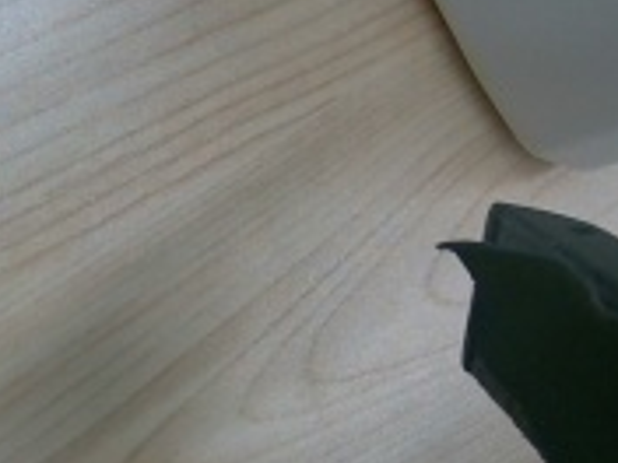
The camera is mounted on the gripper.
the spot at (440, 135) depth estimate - 0.174 metres.
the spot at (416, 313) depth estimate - 0.167 metres.
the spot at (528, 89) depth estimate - 0.159 metres.
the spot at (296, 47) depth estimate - 0.167 metres.
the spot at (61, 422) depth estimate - 0.141 metres.
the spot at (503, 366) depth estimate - 0.105 metres.
